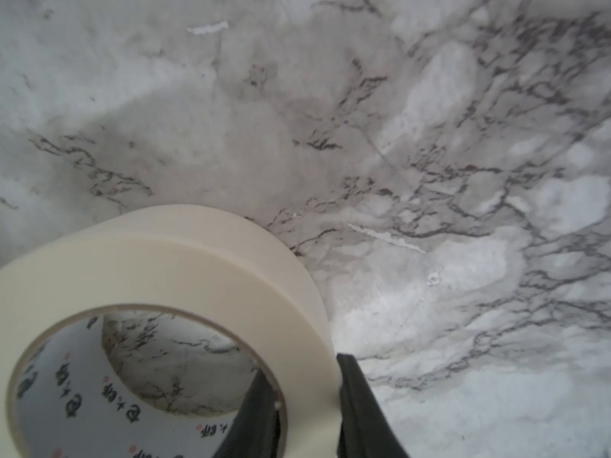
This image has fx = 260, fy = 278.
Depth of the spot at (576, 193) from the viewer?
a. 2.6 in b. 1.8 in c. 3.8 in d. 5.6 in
c. 3.8 in
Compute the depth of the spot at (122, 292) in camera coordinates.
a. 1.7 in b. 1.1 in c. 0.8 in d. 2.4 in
d. 2.4 in
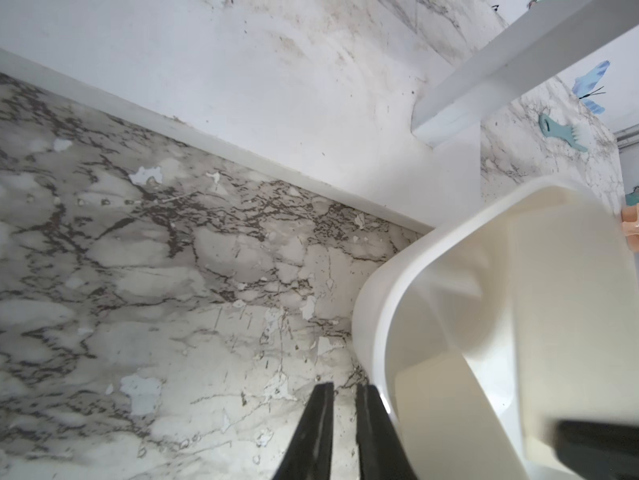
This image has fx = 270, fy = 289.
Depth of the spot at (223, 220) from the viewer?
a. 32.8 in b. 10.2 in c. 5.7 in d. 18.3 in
c. 5.7 in
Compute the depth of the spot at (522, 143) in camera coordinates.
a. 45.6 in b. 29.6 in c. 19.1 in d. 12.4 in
d. 12.4 in
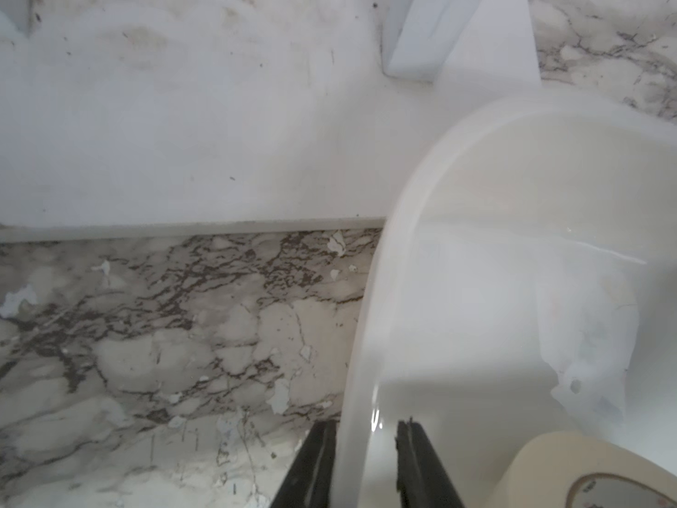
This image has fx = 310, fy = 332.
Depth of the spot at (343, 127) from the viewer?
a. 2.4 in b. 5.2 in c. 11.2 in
b. 5.2 in
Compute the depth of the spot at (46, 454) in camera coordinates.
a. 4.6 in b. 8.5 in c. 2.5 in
a. 4.6 in
